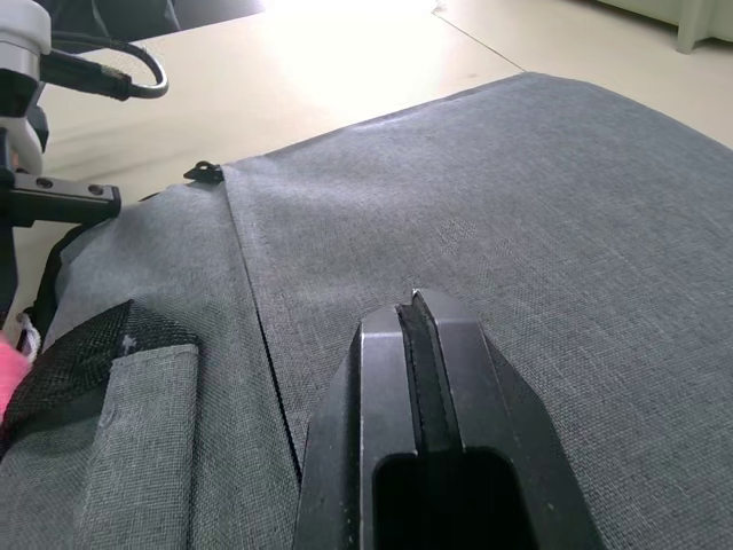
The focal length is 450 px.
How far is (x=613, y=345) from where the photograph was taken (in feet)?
0.36

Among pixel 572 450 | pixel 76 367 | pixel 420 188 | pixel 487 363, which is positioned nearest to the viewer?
pixel 487 363

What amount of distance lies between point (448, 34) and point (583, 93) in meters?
0.18

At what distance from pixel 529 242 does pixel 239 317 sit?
0.307ft

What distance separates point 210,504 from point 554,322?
0.09 m

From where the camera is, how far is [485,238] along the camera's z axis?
5.79 inches

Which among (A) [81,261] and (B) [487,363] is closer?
(B) [487,363]

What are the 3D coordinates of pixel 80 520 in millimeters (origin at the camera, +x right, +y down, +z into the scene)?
(-62, 54, 97)

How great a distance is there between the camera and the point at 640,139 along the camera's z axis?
0.19 metres

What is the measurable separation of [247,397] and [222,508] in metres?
0.03

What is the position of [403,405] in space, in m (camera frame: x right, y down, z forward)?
(0.005, 0.018, 0.061)

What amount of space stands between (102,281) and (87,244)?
3.4cm

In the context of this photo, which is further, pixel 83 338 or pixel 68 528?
pixel 83 338

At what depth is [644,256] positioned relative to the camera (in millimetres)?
134

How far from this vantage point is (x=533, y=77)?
254 mm

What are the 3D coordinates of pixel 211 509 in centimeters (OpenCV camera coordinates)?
(-3.4, 5.2, 9.8)

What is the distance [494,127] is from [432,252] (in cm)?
9.8

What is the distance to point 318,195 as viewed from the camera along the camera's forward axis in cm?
17.9

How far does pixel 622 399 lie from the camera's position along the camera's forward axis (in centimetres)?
10.0

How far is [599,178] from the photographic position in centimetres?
16.9

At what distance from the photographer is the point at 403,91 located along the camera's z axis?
1.011 ft

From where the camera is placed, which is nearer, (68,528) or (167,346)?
(68,528)

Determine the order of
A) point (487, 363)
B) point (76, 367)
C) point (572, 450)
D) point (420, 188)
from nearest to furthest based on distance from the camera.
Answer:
point (487, 363) → point (572, 450) → point (76, 367) → point (420, 188)
